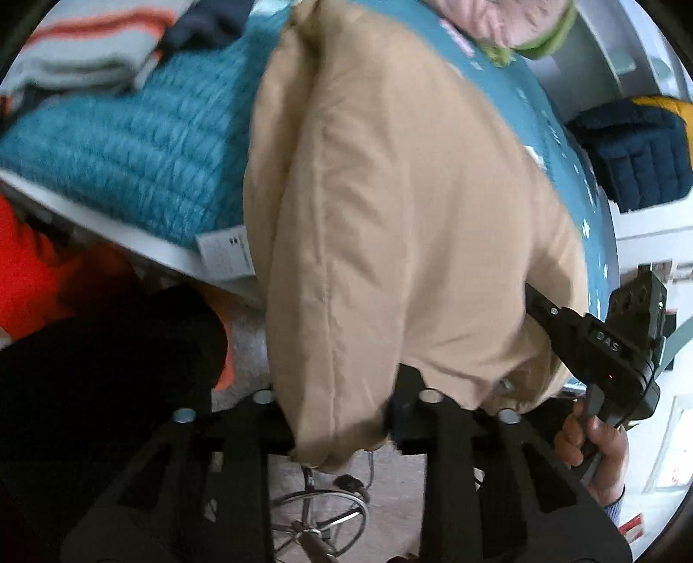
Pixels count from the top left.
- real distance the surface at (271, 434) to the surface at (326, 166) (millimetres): 81
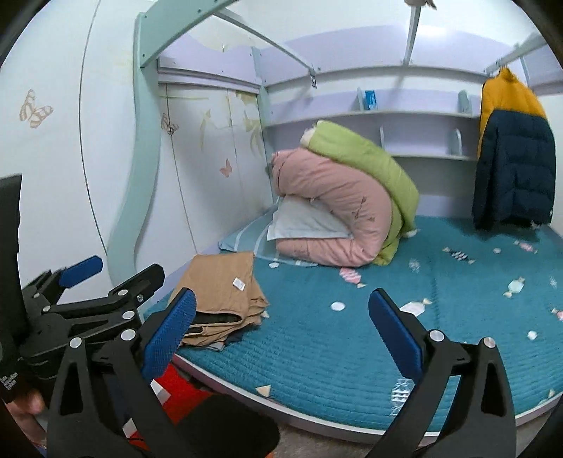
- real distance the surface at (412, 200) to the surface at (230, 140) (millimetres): 974
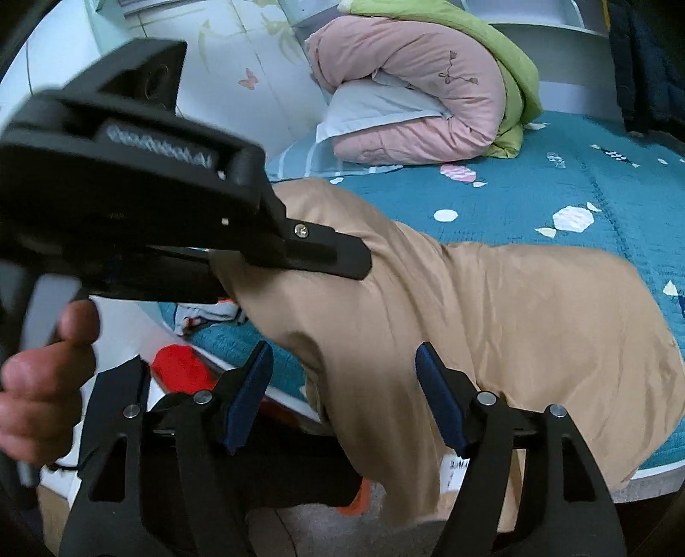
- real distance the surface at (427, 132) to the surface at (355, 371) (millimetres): 595
